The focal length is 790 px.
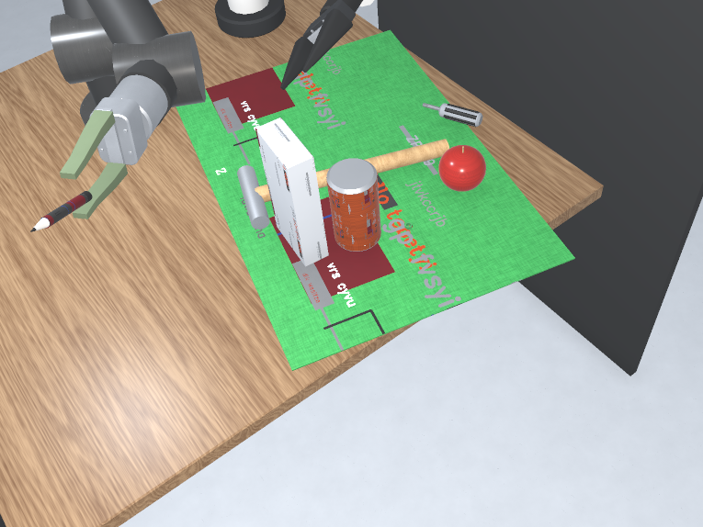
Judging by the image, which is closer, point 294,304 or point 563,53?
point 294,304

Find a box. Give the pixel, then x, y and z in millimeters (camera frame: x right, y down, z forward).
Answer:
(293, 190), at (-71, -90, 980)

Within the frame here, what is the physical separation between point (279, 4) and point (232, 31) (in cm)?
10.1

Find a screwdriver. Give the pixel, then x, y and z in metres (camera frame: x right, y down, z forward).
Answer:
[458, 114], at (0.166, -0.233, 1.241)

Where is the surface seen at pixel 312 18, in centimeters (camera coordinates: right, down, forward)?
(-7.2, -45.5, 147.3)

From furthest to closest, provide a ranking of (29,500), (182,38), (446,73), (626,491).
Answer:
1. (446,73)
2. (626,491)
3. (182,38)
4. (29,500)

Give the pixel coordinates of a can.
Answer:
(355, 204)

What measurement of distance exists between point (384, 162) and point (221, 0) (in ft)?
1.748

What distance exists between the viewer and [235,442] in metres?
0.956

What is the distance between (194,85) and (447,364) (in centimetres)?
103.6

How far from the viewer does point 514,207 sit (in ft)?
3.720

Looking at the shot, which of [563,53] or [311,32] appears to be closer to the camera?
[311,32]

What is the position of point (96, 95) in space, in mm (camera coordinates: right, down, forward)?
(-403, -267, 1254)

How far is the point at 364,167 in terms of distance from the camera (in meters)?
1.034

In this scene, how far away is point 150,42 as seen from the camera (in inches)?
44.77

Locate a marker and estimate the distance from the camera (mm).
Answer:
(62,211), 921 mm

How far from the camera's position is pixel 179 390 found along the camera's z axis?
3.236ft

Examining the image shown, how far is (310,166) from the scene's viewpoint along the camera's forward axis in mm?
967

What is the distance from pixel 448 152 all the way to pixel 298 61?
0.864 feet

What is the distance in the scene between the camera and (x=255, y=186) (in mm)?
1166

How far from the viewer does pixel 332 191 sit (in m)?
1.025
